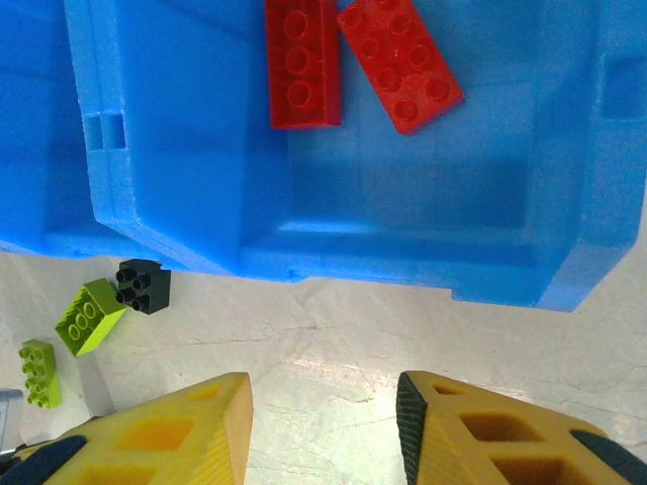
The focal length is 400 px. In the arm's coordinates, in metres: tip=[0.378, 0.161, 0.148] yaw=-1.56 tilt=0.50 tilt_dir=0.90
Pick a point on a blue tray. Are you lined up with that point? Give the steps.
Blue tray: at (509, 204)
Where the gripper would land: (420, 272)
Offset right in the image ≈ 0.042 m
Offset up in the image ≈ 0.038 m
Image right, in the arm's axes = (cos(yaw), sin(yaw)) = (cos(-1.56), sin(-1.56)) = (0.011, -1.000)
Image up, in the arm's axes = (-sin(yaw), cos(yaw)) = (1.000, 0.011)
Move = offset right · image right + offset up · image up = 0.042 · (0.011, -1.000) + 0.038 · (1.000, 0.011) = (0.038, -0.042) m
Target = tip + move = (0.378, 0.161) + (0.038, -0.042) = (0.416, 0.119) m
Length of the move = √(0.038² + (-0.042)²) = 0.057 m
Lined up (within 0.02 m)? 0.057 ≥ 0.02, so no
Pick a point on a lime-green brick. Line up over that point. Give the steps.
Lime-green brick: at (93, 313)
Where the gripper would land: (420, 272)
Offset right in the image ≈ -0.244 m
Offset up in the image ≈ -0.047 m
Image right, in the arm's axes = (cos(yaw), sin(yaw)) = (cos(-1.56), sin(-1.56)) = (0.011, -1.000)
Image up, in the arm's axes = (-sin(yaw), cos(yaw)) = (1.000, 0.011)
Move = offset right · image right + offset up · image up = -0.244 · (0.011, -1.000) + (-0.047) · (1.000, 0.011) = (-0.050, 0.243) m
Target = tip + move = (0.378, 0.161) + (-0.050, 0.243) = (0.328, 0.404) m
Length of the move = √((-0.050)² + 0.243²) = 0.248 m
Lined up before the move (within 0.02 m)? 0.248 ≥ 0.02, so no
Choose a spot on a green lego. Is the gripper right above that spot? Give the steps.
Green lego: at (38, 366)
Where the gripper would land: (420, 272)
Offset right in the image ≈ -0.347 m
Offset up in the image ≈ -0.115 m
Image right, in the arm's axes = (cos(yaw), sin(yaw)) = (cos(-1.56), sin(-1.56)) = (0.011, -1.000)
Image up, in the arm's axes = (-sin(yaw), cos(yaw)) = (1.000, 0.011)
Move = offset right · image right + offset up · image up = -0.347 · (0.011, -1.000) + (-0.115) · (1.000, 0.011) = (-0.119, 0.346) m
Target = tip + move = (0.378, 0.161) + (-0.119, 0.346) = (0.259, 0.507) m
Length of the move = √((-0.119)² + 0.346²) = 0.366 m
Lined up (within 0.02 m)? 0.366 ≥ 0.02, so no
